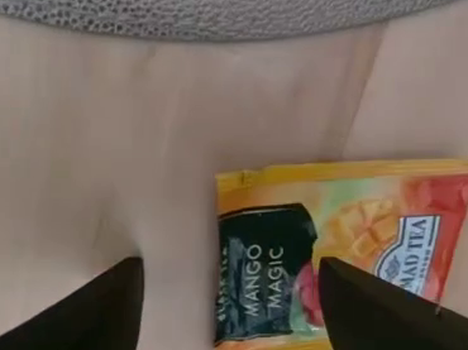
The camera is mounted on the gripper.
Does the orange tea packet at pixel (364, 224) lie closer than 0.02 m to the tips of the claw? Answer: No
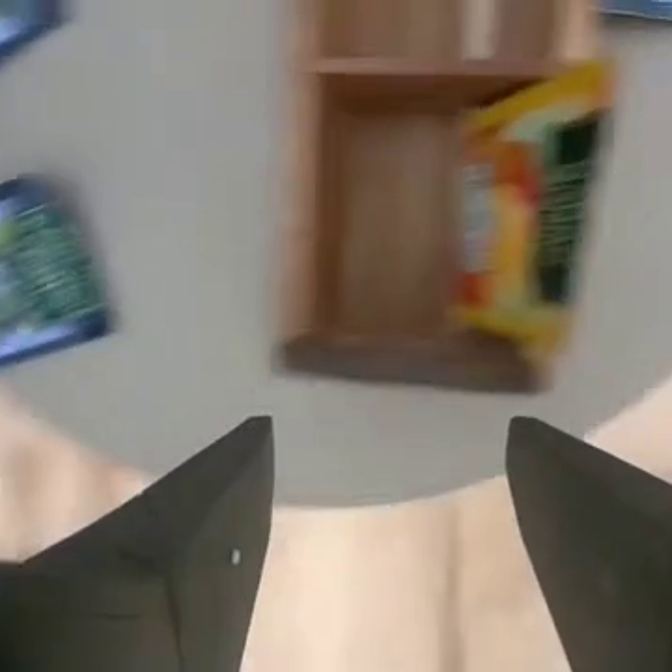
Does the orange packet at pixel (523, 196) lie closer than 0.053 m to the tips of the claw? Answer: No
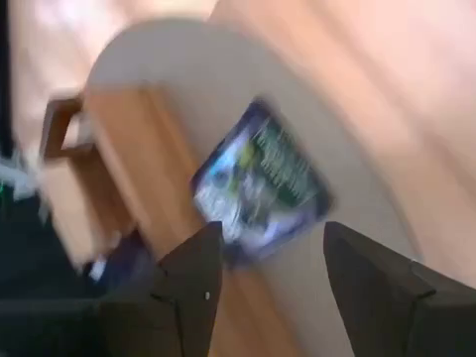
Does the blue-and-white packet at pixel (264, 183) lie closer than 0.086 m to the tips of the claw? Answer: Yes
